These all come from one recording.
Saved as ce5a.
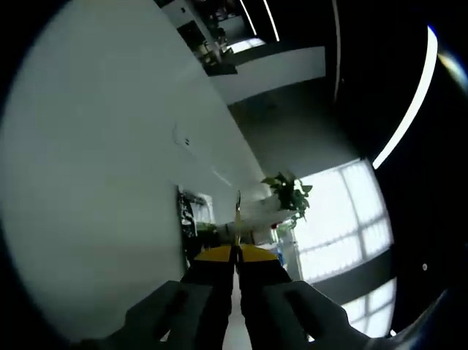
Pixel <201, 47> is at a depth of 2.70 m.
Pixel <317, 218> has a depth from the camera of 2.14 m.
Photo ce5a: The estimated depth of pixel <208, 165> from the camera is 0.40 m.
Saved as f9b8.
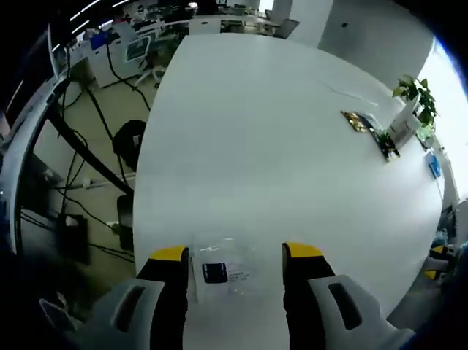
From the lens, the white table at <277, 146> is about 0.20 m away.
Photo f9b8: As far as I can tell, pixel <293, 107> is 0.25 m from the camera.
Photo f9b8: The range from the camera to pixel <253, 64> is 0.33 m.
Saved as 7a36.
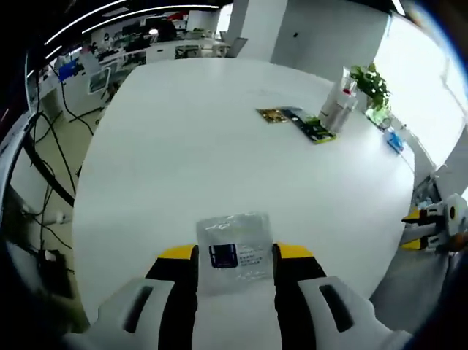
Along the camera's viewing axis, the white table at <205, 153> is 0.24 m out.
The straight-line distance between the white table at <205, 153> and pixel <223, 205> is 0.09 m.
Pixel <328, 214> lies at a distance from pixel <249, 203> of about 0.13 m.
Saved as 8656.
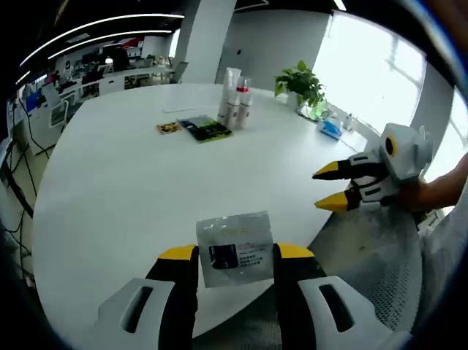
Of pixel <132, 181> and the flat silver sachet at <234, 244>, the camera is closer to the flat silver sachet at <234, 244>.
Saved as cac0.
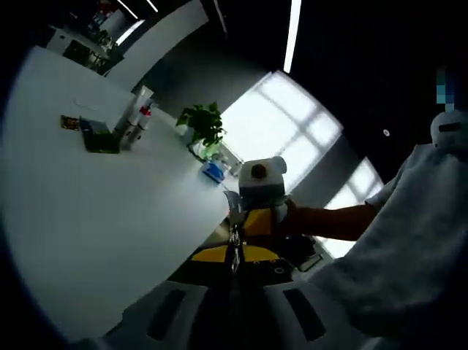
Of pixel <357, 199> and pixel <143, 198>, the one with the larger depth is pixel <357, 199>.
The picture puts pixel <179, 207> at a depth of 0.41 m.
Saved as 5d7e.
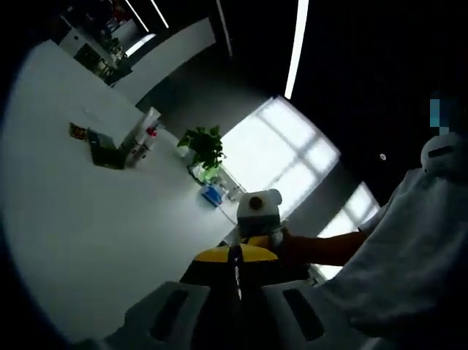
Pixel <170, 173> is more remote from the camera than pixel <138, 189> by 0.33 m.
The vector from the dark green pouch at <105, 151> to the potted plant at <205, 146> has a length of 0.89 m.
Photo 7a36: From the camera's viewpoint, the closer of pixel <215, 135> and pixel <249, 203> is pixel <249, 203>.
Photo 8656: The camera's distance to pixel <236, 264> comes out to 0.11 m.
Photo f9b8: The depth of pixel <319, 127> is 0.23 m.
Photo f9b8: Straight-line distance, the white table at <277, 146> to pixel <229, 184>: 0.09 m.
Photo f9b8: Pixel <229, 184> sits 0.17 m from the camera.
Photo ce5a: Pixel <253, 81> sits 2.32 m from the camera.
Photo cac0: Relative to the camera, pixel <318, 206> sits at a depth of 2.32 m.
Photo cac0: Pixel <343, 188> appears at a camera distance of 2.25 m.
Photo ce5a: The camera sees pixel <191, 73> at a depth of 0.48 m.
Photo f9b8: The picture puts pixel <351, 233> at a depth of 0.16 m.
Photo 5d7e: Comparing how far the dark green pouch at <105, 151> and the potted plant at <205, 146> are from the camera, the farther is the potted plant.
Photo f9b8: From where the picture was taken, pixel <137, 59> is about 1.31 m away.
